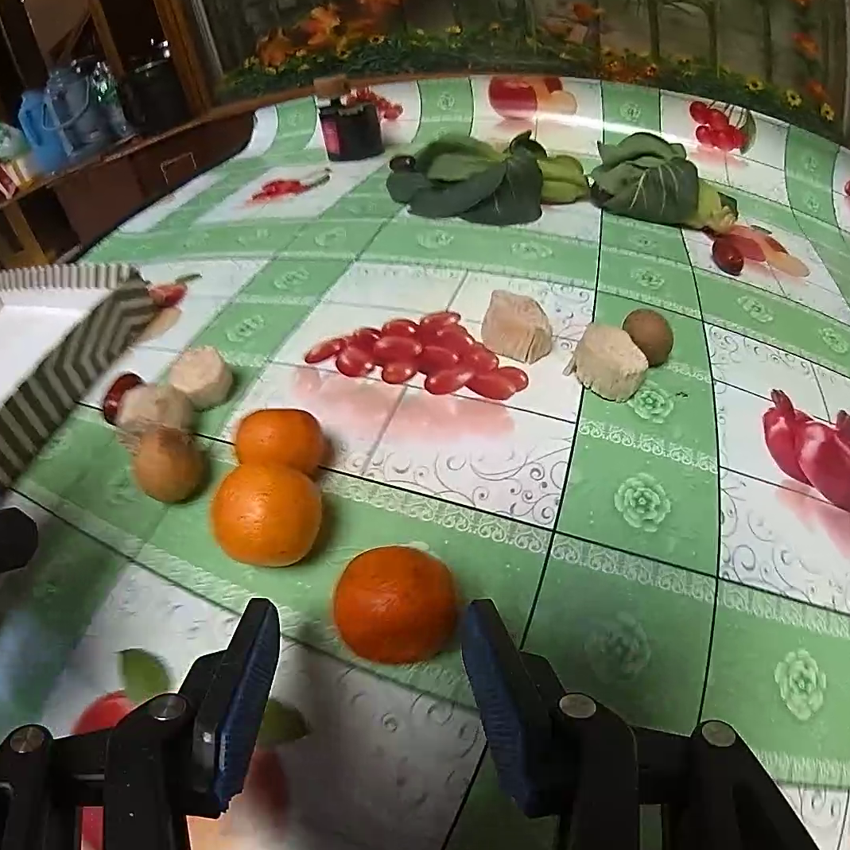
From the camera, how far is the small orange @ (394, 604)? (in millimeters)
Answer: 113 mm.
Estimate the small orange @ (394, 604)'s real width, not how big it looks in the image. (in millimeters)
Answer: Something like 32 mm.
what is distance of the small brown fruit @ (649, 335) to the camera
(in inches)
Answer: About 7 in from the camera.
